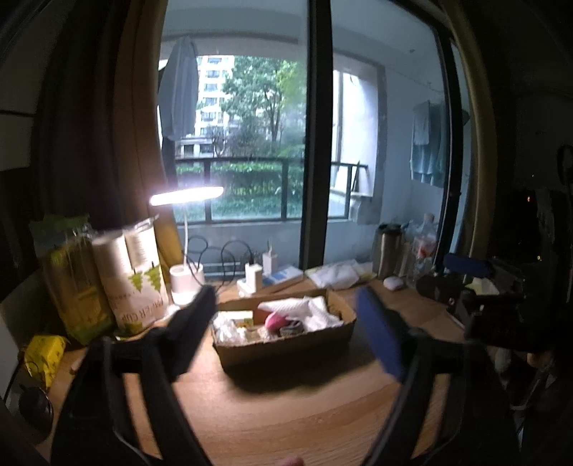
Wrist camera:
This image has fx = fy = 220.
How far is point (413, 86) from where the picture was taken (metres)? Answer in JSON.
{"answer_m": 1.394}

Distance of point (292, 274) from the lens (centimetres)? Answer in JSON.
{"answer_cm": 63.3}

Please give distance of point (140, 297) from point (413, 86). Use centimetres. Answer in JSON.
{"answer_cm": 228.6}

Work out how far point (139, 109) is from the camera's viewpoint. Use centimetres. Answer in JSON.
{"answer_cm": 36.0}

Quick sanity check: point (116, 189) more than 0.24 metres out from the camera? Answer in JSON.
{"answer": true}

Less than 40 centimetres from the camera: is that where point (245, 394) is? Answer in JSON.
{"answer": true}

